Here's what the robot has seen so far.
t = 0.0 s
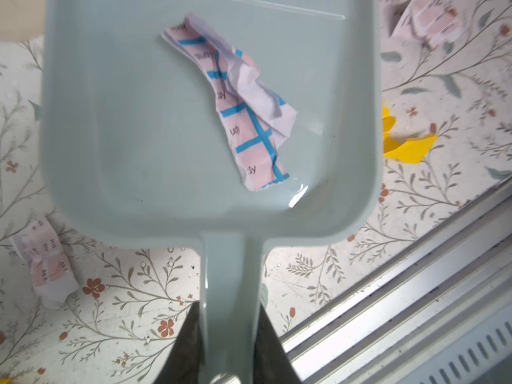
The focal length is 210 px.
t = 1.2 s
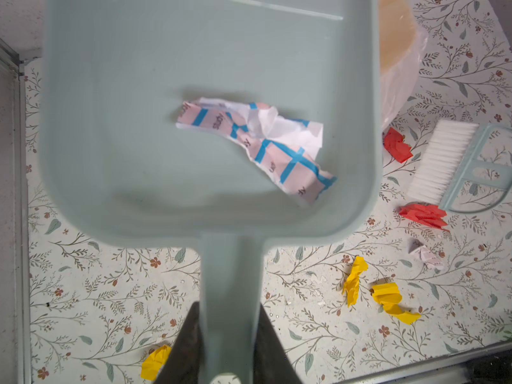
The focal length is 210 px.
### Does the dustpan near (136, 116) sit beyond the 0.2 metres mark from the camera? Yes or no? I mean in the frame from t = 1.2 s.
no

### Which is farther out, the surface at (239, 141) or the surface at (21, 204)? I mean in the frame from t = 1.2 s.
surface at (21, 204)

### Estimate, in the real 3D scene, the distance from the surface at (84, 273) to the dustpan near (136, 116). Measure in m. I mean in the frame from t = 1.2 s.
0.423

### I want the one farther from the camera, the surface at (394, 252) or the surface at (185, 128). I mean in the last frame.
surface at (394, 252)

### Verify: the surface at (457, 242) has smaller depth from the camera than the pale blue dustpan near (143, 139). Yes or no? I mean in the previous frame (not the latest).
no

